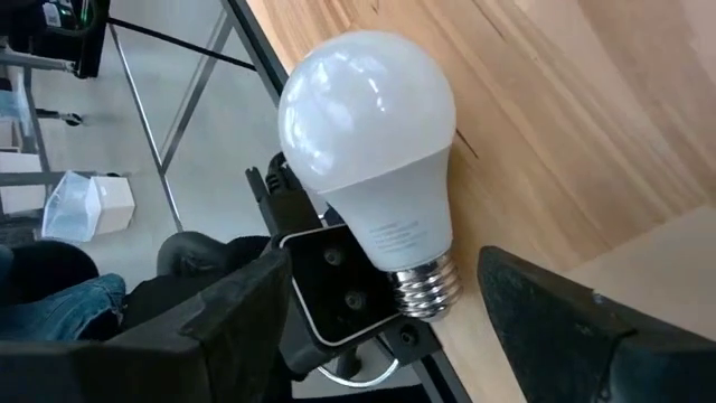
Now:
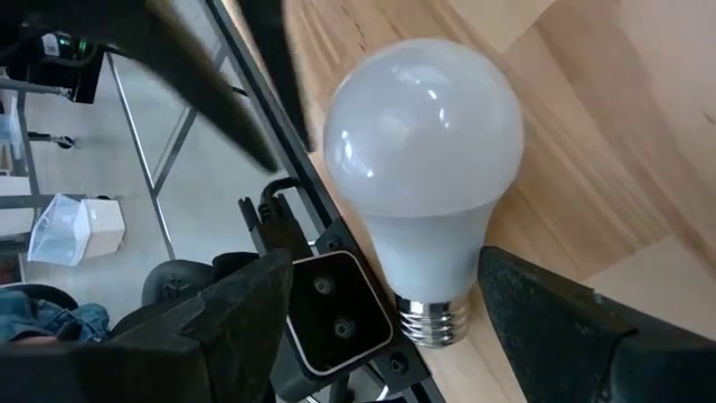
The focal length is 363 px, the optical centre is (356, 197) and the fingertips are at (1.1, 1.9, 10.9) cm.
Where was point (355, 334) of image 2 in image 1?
[365, 306]
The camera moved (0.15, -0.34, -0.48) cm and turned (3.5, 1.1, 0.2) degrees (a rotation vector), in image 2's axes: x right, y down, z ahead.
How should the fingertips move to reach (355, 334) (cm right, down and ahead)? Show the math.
Match in image 1: (365, 306)
Lens distortion: small
Without the rotation = (365, 306) rotated by (-3.5, -1.1, -0.2) degrees = (359, 331)
Disparity in x = 359 − 355 = 4 px, too small to triangulate
Depth ≈ 13.6 cm
Right of the camera = (x − centre x) × depth / focal length = (355 − 356) × 13.6 / 363 = 0.0 cm
Down from the camera = (y − centre y) × depth / focal length = (334 − 197) × 13.6 / 363 = 5.1 cm
Offset = (right, down, depth) − fingertips = (0.0, 5.1, 13.6) − (1.1, 1.9, 10.9) = (-1.1, 3.2, 2.7) cm
Would the fingertips close on that exact spot? no
